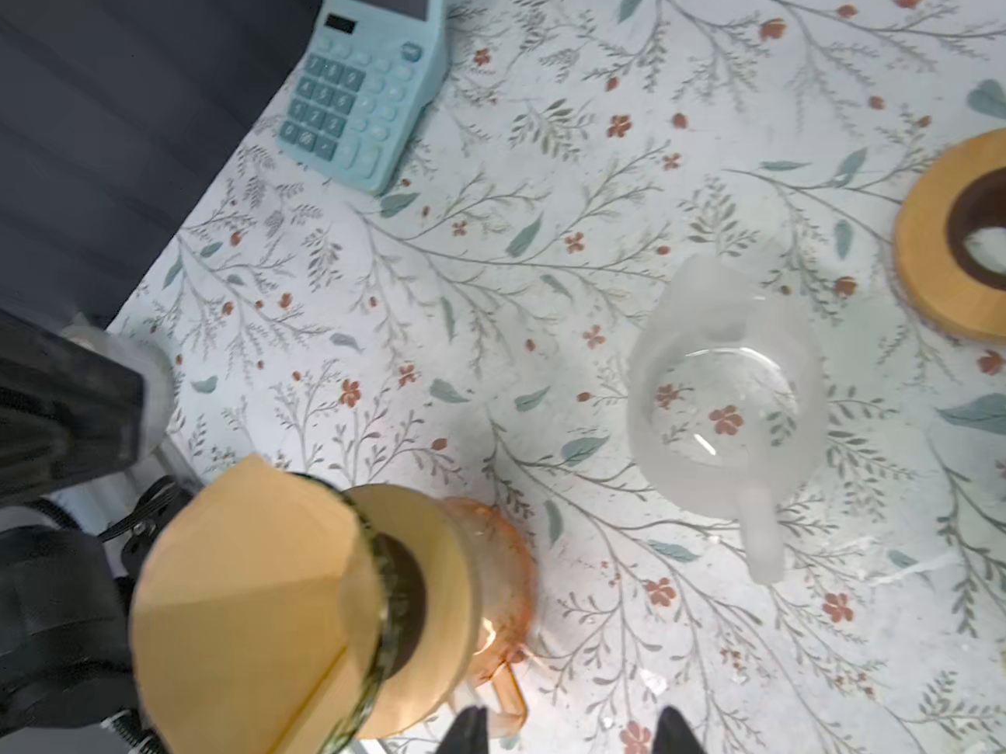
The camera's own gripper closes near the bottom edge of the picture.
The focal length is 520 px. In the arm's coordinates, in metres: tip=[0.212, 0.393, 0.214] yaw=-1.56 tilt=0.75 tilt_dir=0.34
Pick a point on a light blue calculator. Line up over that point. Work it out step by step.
Light blue calculator: at (371, 78)
Spot straight below the gripper: (675, 625)
Gap right in the image ~ -0.196 m
Gap up in the image ~ 0.358 m
Image right, in the arm's axes = (cos(yaw), sin(yaw)) = (cos(-1.56), sin(-1.56)) = (0.011, -1.000)
Image up, in the arm's axes = (-sin(yaw), cos(yaw)) = (1.000, 0.011)
Move = gap right * image right + gap up * image up = -0.196 * (0.011, -1.000) + 0.358 * (1.000, 0.011) = (0.356, 0.200) m
Goal = tip + move = (0.212, 0.393) + (0.356, 0.200) = (0.568, 0.593) m
Length of the move = sqrt(0.356**2 + 0.200**2) = 0.408 m
Lined up already (within 0.02 m)? 0.408 >= 0.02, so no
